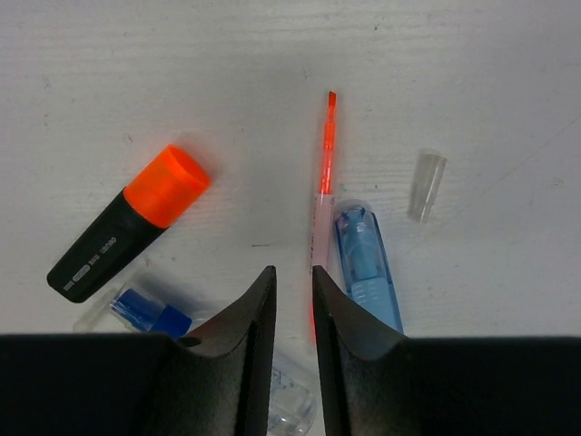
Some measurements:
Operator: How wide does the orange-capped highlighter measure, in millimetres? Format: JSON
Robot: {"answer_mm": 26}
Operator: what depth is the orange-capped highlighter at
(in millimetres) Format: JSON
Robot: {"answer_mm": 159}
